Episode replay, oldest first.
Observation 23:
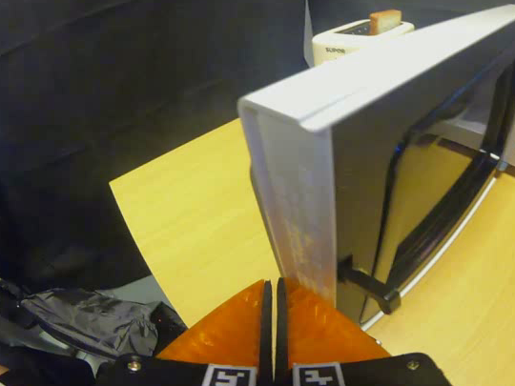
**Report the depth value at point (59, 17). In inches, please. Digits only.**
21.0

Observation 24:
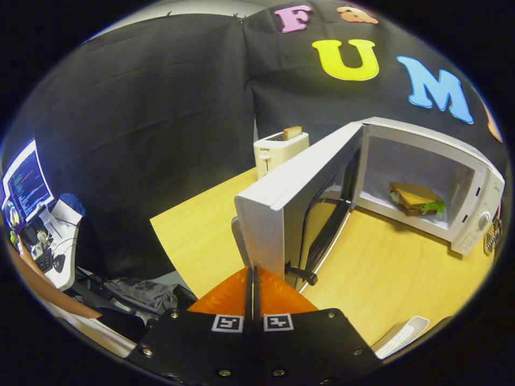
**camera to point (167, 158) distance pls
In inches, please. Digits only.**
31.1

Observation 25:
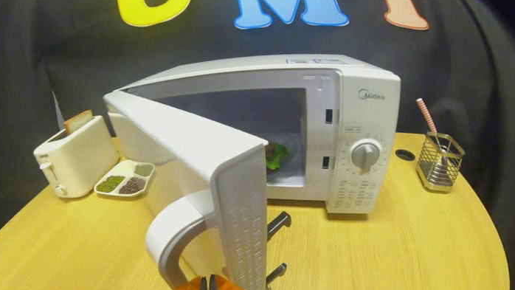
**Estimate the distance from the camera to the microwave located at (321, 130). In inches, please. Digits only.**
13.0

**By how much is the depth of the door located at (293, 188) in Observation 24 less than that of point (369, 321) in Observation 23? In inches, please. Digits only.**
5.3

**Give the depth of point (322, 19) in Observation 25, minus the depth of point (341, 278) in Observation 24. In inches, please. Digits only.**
13.9

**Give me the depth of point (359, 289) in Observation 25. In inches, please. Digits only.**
9.1

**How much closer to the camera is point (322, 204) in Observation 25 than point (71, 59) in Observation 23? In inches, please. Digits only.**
9.2

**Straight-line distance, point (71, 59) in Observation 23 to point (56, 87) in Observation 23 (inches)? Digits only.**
3.6

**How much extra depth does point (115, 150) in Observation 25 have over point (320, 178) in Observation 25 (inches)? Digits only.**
9.7

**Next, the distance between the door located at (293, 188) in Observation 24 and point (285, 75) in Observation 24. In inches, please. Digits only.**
37.7

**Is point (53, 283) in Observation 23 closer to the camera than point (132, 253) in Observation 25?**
no

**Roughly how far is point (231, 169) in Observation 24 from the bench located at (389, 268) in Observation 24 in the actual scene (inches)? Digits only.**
38.0

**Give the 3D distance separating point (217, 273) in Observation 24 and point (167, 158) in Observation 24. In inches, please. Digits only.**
28.4

